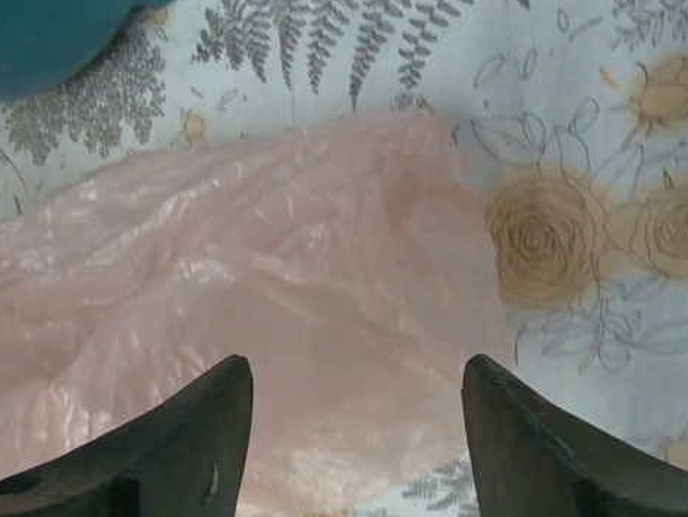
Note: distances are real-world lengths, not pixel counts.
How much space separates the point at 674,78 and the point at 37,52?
0.223 metres

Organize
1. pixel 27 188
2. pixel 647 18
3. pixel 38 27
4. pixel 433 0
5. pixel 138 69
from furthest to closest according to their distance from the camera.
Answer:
pixel 27 188
pixel 138 69
pixel 38 27
pixel 433 0
pixel 647 18

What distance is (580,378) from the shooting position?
19.6 centimetres

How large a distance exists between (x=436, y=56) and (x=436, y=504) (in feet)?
0.513

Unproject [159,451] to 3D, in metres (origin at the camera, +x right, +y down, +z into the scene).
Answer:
(-0.026, 0.027, 0.087)

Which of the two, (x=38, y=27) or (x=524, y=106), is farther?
(x=38, y=27)

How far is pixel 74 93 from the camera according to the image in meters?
0.313

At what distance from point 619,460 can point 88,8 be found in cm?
24.4

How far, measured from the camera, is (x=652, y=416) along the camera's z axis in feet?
0.608

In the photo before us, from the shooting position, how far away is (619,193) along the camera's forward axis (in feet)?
0.615

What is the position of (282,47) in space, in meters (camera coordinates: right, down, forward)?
(-0.023, -0.081, 0.248)

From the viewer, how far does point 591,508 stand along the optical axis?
6.6cm

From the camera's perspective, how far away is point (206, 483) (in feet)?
0.347

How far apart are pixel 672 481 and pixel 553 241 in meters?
0.132

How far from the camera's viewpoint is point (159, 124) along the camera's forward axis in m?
0.284

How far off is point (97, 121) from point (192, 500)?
0.819 feet

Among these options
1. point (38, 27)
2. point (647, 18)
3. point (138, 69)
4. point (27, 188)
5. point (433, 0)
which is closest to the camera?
point (647, 18)

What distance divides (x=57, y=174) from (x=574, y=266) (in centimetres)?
25.4

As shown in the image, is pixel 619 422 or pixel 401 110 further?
pixel 401 110

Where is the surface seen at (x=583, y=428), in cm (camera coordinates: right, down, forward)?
(3.7, 2.6, 9.6)

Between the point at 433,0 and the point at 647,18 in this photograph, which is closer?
the point at 647,18

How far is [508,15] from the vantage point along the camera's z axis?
0.664 ft

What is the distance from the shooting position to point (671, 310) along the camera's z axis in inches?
7.14
